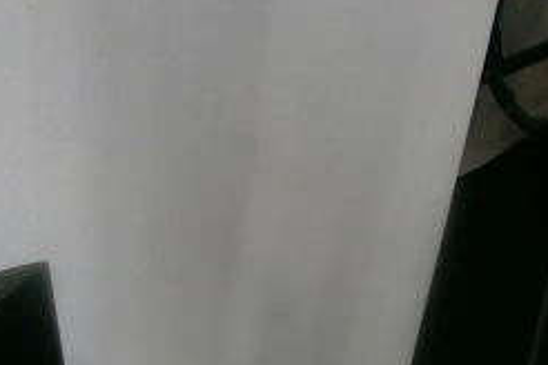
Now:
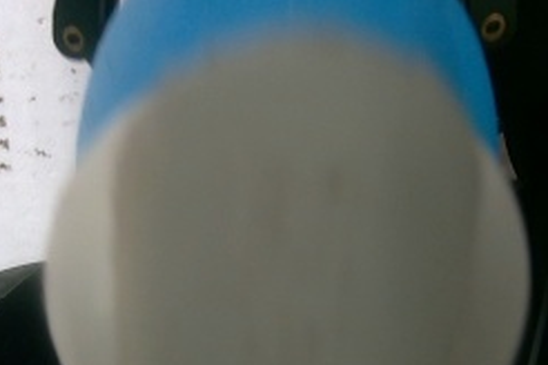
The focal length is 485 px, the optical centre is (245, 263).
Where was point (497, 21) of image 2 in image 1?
moved
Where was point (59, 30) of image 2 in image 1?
moved
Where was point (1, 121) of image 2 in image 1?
out of view
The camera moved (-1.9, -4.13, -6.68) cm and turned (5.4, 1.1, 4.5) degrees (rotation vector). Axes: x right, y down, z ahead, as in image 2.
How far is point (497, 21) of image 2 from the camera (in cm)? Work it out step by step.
Same point in image 1: it moved, so can't triangulate
Depth by eye ≈ 11.1 cm
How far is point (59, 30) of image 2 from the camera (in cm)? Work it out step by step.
Same point in image 1: it moved, so can't triangulate
Depth by eye ≈ 11.8 cm
